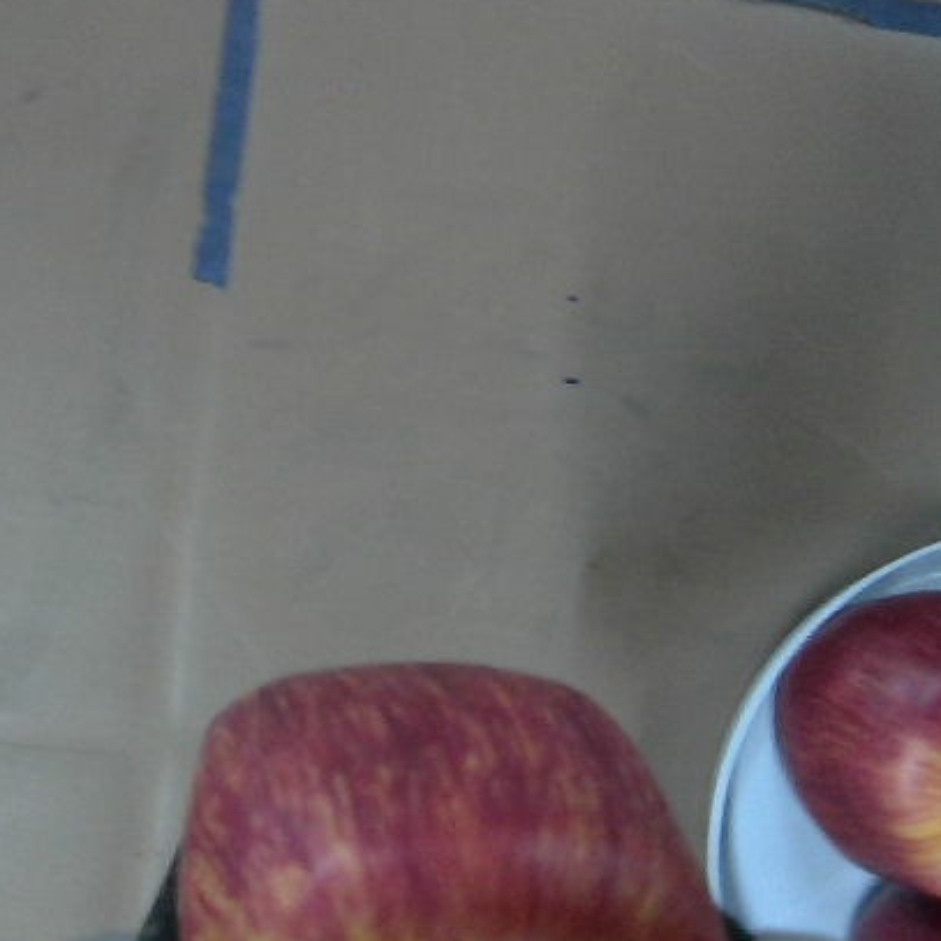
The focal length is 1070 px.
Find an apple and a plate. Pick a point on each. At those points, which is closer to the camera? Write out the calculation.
Apple: pixel (431, 851), depth ≈ 10.1 cm
Plate: pixel (775, 875), depth ≈ 32.2 cm
Comparison: 10.1 < 32.2
Answer: apple
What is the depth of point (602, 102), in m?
0.31
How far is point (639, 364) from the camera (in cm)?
31.5
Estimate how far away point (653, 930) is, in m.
0.10
